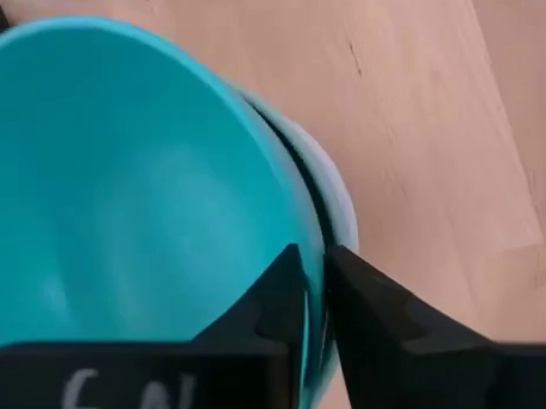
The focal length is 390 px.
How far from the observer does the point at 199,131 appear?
0.14m

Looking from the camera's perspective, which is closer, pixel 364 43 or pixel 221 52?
pixel 364 43

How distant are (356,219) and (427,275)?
0.06m

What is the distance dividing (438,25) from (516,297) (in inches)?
6.59

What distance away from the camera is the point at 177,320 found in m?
0.15

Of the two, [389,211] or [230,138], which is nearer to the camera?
[230,138]

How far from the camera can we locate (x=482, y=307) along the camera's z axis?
0.23m

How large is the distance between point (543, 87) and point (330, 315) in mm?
201

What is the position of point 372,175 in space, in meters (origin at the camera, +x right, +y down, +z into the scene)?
(0.063, -0.018, 0.239)

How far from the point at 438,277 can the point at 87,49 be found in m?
0.21

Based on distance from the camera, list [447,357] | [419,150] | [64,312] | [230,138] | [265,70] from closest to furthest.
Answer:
[447,357]
[230,138]
[64,312]
[419,150]
[265,70]

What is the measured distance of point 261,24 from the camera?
0.829 feet

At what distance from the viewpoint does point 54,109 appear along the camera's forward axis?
13.4cm

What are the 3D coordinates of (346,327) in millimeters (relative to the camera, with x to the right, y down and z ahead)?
(17, 27, 86)

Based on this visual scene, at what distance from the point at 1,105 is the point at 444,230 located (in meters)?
0.22

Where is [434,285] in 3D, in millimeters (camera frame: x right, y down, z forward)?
(99, 50, 233)

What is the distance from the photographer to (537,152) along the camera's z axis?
21.4 cm

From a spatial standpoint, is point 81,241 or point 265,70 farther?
point 265,70

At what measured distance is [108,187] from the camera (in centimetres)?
15.6

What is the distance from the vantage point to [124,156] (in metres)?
0.15

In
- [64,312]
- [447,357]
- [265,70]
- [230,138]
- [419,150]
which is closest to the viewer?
[447,357]

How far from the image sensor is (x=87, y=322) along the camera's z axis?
157 mm

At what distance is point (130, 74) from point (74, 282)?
0.09 meters
